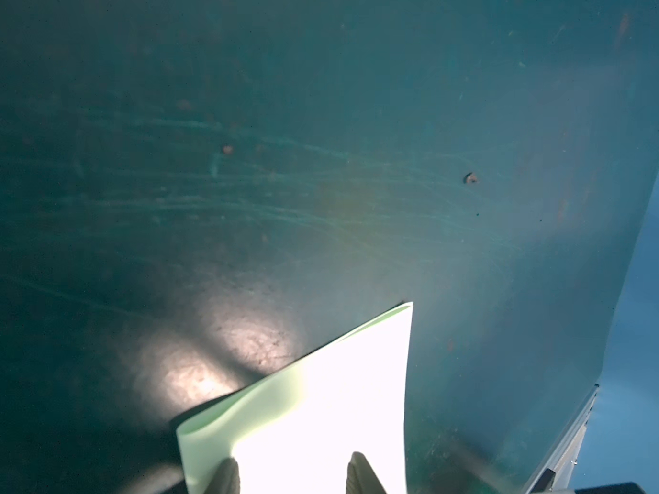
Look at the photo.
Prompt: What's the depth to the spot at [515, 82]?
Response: 15.4 cm

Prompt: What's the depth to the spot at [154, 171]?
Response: 6.2 cm

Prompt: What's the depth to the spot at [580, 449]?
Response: 61.9 cm

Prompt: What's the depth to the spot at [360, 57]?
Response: 9.3 cm

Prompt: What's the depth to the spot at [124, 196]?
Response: 5.9 cm

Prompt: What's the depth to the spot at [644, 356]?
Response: 51.4 cm

